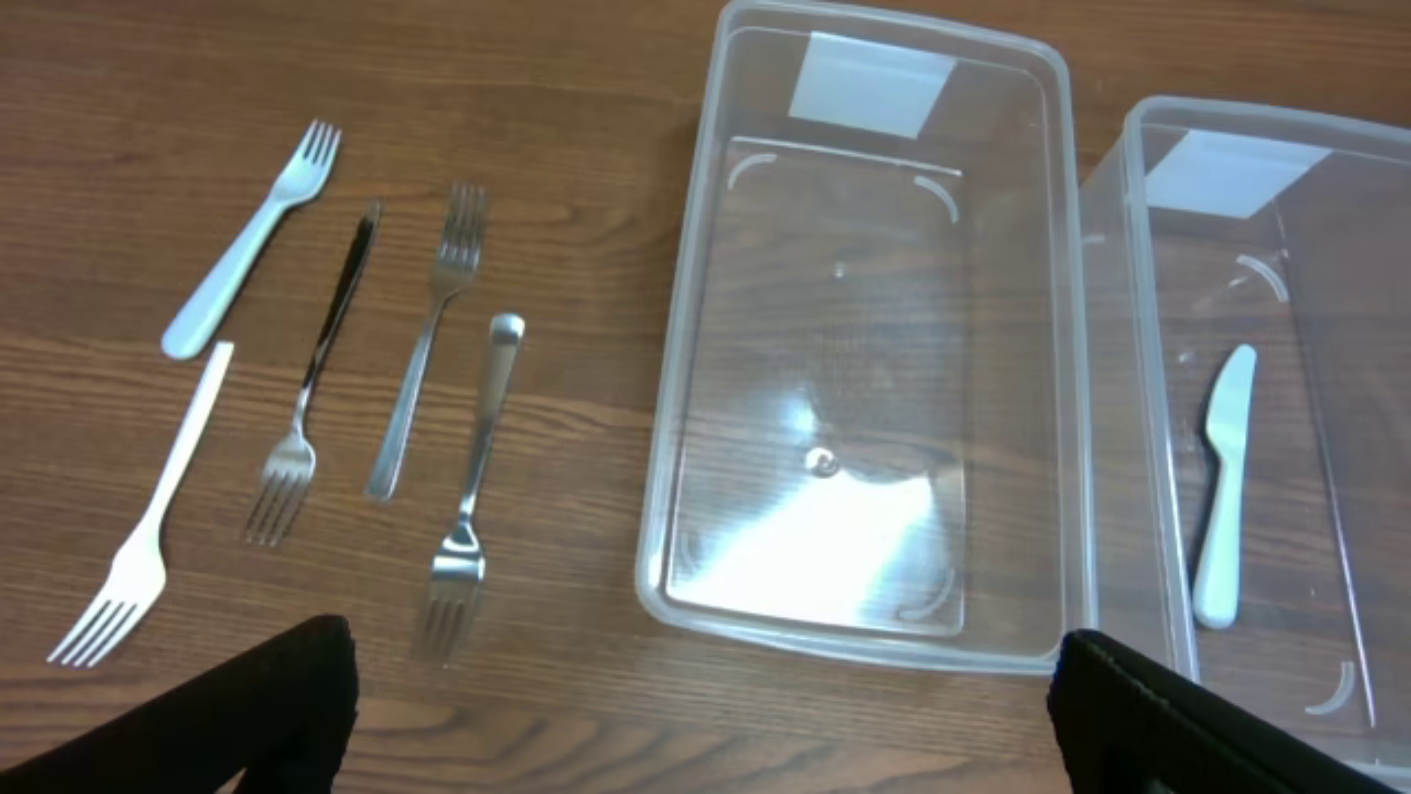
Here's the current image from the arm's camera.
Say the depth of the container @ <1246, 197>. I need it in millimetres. 427
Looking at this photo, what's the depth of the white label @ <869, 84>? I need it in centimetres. 40.7
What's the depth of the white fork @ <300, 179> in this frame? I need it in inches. 16.5
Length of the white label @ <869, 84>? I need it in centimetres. 7.9
